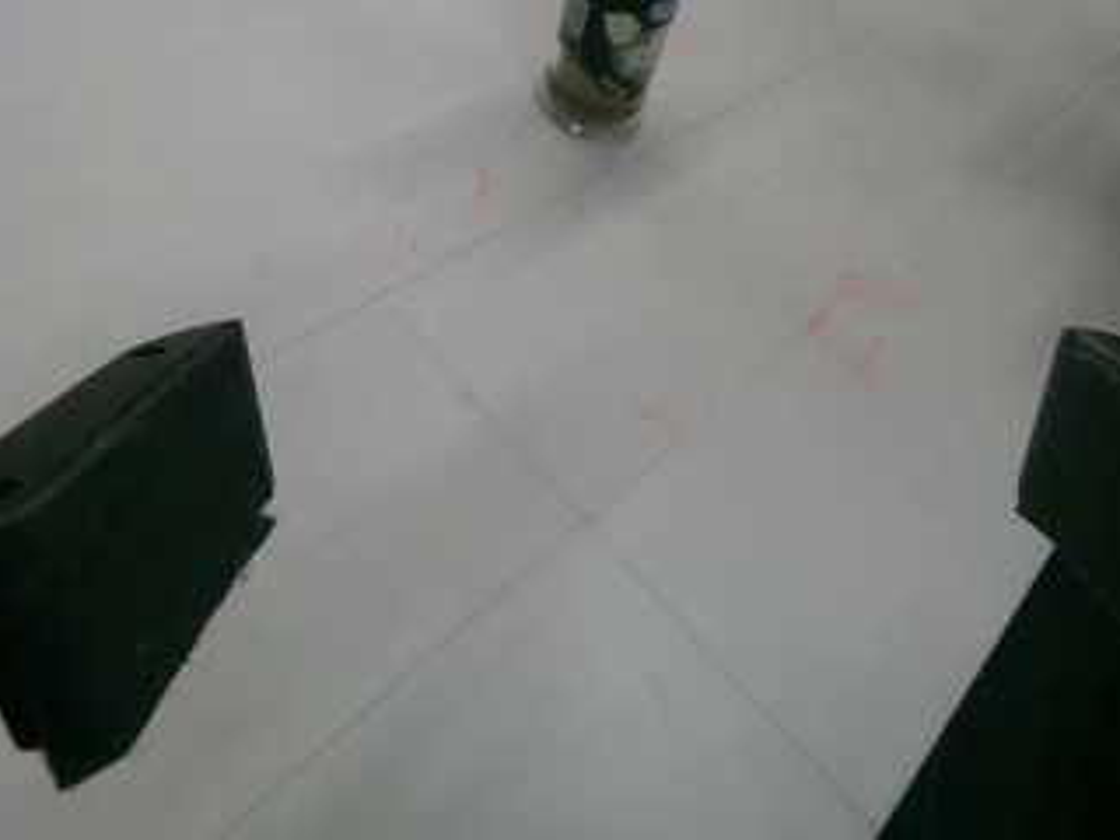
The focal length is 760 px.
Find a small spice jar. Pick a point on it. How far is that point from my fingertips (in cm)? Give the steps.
Where the fingertips would meet: at (632, 387), depth ≈ 10.8 cm
Small spice jar: at (575, 106), depth ≈ 27.6 cm
Forward = object depth - fingertip depth = 27.6 - 10.8 = 16.8 cm
Right of the fingertips ≈ -1.3 cm
Down from the fingertips ≈ -10.9 cm
Straight-line distance = √(forward² + right² + down²) = √(16.8² + (-1.3)² + (-10.9)²) = 20.1 cm
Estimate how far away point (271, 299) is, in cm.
21.7
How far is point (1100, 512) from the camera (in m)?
0.069
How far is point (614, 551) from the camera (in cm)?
20.7
